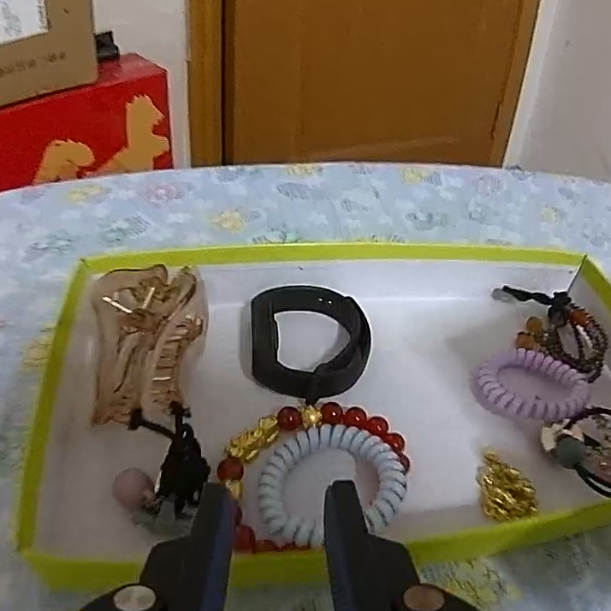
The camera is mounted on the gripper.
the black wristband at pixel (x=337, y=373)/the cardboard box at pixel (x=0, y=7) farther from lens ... the cardboard box
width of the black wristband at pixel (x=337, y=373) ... 5 centimetres
